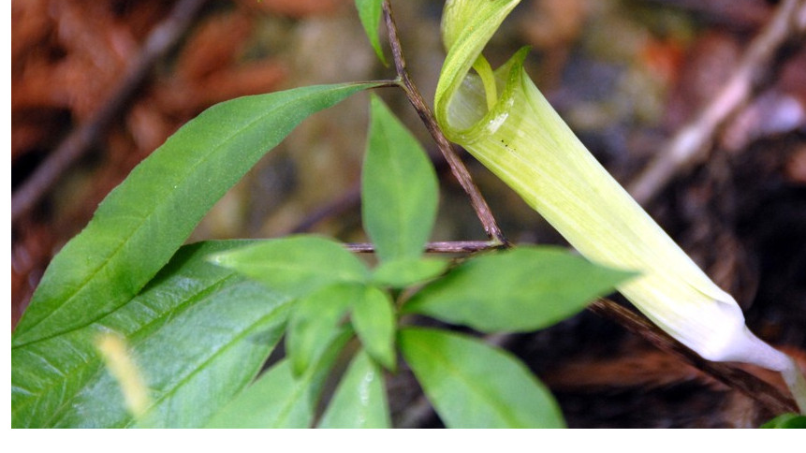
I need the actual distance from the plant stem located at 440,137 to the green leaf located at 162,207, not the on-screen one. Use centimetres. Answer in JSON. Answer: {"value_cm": 5.5}
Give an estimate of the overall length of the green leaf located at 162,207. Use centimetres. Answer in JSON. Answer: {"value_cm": 8.5}
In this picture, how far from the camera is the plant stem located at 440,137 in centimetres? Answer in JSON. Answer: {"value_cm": 22.0}
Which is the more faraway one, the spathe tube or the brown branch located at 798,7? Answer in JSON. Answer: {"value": "brown branch"}
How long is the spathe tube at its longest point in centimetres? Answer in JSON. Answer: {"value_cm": 10.4}
